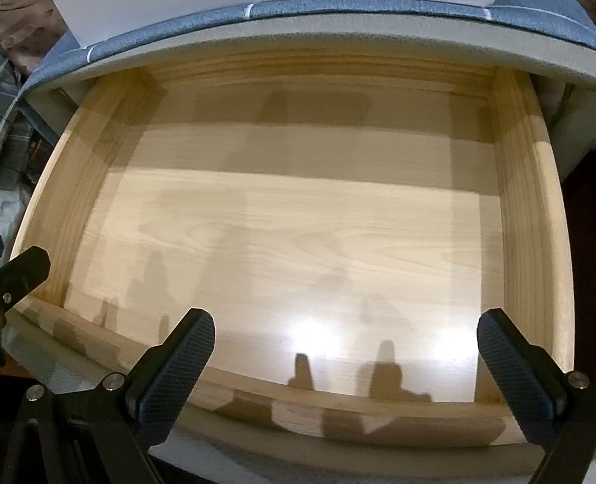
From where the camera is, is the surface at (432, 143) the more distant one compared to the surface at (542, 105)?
yes
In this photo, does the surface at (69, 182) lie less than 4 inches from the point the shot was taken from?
no
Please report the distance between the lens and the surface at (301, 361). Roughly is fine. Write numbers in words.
eight inches
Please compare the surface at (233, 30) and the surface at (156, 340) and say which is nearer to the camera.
the surface at (233, 30)
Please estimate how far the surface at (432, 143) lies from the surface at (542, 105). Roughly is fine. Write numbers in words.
four inches
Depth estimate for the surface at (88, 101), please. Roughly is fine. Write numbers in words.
eleven inches
